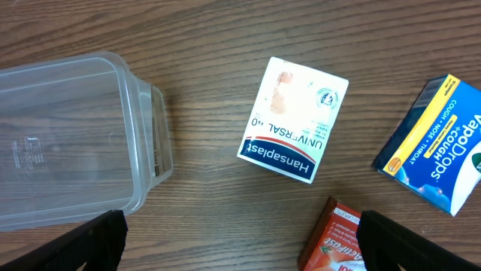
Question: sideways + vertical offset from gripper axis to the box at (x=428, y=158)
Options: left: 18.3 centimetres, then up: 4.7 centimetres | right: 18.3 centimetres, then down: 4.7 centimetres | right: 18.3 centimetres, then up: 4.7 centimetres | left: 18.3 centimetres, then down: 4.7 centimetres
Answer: right: 18.3 centimetres, then down: 4.7 centimetres

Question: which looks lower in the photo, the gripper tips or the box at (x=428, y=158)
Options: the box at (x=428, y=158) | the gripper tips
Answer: the gripper tips

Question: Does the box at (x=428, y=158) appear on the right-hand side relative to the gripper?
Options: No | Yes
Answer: Yes

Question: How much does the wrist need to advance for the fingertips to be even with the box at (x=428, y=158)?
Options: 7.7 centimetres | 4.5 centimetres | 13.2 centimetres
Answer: 13.2 centimetres

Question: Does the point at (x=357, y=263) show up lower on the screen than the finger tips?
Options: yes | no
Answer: yes

